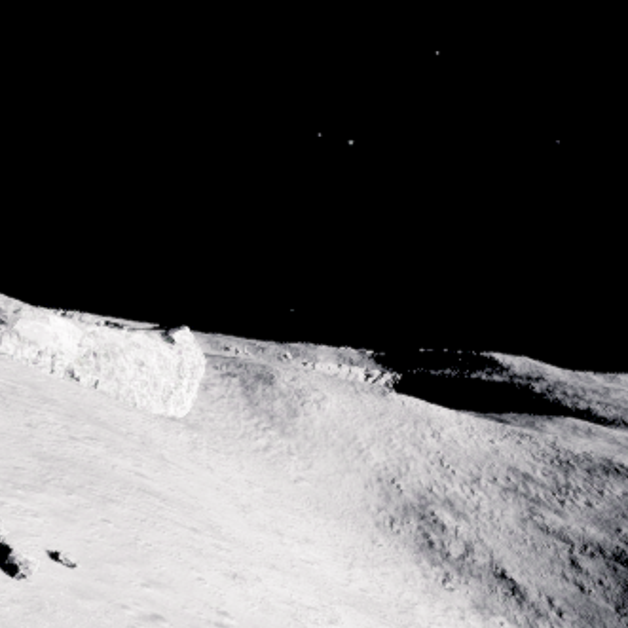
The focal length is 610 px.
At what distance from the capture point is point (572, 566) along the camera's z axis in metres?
49.7

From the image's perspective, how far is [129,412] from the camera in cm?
4397

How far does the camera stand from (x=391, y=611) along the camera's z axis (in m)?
30.4

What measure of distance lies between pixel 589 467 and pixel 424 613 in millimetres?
53980

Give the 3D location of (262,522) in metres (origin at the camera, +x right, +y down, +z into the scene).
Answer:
(-2.88, 11.88, 33.78)

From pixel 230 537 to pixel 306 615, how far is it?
5226 mm

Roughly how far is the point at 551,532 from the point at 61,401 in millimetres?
44860

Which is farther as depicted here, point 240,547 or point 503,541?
point 503,541

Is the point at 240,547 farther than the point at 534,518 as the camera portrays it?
No

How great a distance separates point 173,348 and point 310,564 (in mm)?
26770

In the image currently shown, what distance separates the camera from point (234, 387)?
69151mm

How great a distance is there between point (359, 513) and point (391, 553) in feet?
19.8

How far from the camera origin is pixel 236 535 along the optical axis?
25.9m

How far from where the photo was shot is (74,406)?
3456 centimetres

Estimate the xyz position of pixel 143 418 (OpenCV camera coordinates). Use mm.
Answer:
(-12643, 7931, 44765)

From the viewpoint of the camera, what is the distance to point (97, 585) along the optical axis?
46.5 ft

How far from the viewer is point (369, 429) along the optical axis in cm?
7103

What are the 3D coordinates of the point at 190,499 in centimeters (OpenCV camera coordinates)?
(-562, 859, 2741)

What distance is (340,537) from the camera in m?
43.4

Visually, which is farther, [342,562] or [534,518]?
[534,518]

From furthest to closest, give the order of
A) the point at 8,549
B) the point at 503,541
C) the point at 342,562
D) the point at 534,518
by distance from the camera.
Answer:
1. the point at 534,518
2. the point at 503,541
3. the point at 342,562
4. the point at 8,549

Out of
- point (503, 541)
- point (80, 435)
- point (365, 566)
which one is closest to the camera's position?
point (80, 435)

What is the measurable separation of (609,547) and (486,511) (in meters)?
10.9
